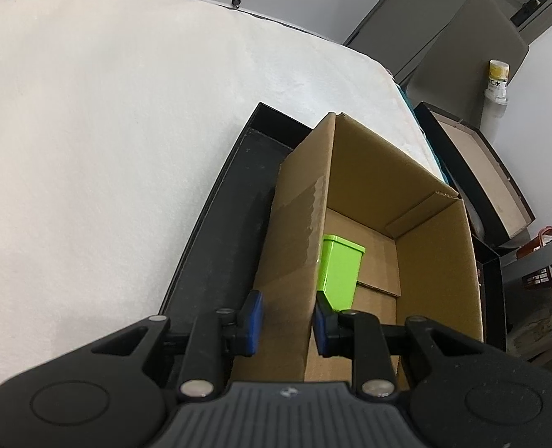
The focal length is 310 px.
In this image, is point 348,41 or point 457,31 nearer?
point 457,31

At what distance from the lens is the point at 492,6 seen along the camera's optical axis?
19.52 inches

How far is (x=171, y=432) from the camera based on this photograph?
0.151ft

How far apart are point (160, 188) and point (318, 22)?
1520 millimetres

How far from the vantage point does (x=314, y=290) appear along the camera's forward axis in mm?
130

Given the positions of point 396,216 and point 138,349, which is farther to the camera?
point 396,216

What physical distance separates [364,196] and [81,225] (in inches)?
9.39

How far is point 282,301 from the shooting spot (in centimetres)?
15.0

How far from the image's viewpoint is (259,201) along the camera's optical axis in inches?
10.67

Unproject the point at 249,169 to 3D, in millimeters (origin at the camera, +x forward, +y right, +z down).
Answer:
(283, -25, -50)

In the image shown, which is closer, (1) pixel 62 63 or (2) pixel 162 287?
(2) pixel 162 287

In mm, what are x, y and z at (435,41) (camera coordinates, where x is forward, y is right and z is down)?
(578, 380, -443)

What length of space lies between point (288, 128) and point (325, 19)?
141.5cm

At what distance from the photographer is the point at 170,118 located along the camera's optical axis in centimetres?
27.2

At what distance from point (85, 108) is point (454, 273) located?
0.36 m

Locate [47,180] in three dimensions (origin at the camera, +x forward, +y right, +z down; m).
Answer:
(0.192, -0.179, -0.034)

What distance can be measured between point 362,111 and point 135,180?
0.34 metres

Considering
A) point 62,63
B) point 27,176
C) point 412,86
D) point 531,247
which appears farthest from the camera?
point 412,86

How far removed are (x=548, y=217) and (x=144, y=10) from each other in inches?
42.11

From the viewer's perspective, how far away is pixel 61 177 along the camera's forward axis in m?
0.20

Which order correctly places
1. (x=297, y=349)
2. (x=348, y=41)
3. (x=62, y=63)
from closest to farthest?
(x=297, y=349)
(x=62, y=63)
(x=348, y=41)

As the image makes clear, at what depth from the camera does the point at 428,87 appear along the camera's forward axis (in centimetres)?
67.5

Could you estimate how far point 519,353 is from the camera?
550 millimetres
